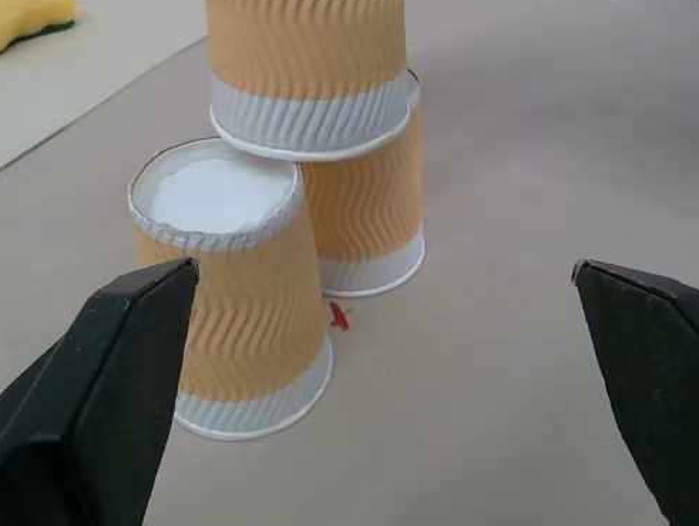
Do you think the point at (x=624, y=395) or the point at (x=94, y=126) is closer to the camera? Answer: The point at (x=624, y=395)
From the camera, how far is the point at (x=9, y=228)? Answer: 295 mm
Please verify whether the lens is less than 300 mm from the point at (x=252, y=270). Answer: Yes
